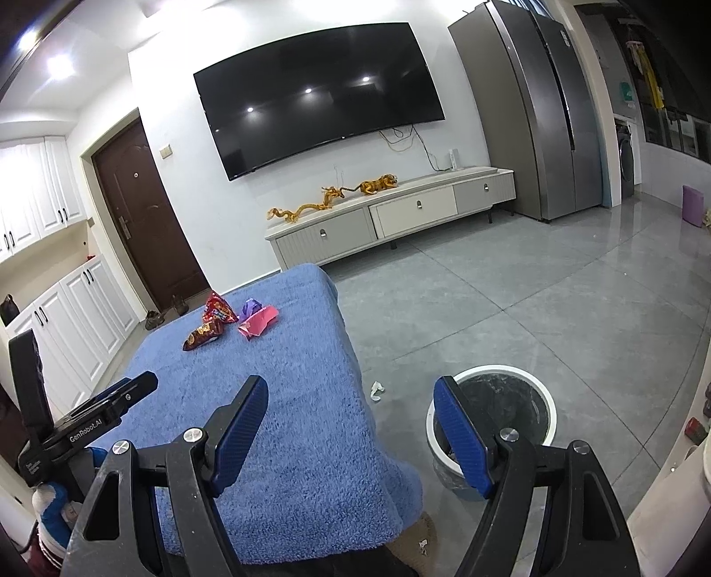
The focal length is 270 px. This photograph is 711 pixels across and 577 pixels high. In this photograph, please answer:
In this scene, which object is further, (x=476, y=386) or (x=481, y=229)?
(x=481, y=229)

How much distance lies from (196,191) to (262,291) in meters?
1.436

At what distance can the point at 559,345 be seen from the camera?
75.9cm

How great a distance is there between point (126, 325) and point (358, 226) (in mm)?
2314

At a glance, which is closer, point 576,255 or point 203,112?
point 576,255

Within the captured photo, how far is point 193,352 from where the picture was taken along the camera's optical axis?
49.9cm

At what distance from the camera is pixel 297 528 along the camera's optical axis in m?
0.180

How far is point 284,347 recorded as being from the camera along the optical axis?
42.0 centimetres

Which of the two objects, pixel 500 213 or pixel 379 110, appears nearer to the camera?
pixel 379 110

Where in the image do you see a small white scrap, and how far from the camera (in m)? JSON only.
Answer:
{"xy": [375, 389], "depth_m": 0.894}

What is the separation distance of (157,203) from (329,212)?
5.747ft

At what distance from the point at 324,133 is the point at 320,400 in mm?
1715

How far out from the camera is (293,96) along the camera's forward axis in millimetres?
1314

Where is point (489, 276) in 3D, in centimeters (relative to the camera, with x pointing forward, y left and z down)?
(124.9, -69.8, -16.0)

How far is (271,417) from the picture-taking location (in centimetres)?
30.3

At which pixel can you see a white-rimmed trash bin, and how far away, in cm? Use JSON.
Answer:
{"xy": [522, 405], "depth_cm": 46.9}

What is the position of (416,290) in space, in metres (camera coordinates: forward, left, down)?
(1.345, -0.325, -0.088)

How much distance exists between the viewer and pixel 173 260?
7.270ft

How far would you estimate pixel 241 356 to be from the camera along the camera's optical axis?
434mm
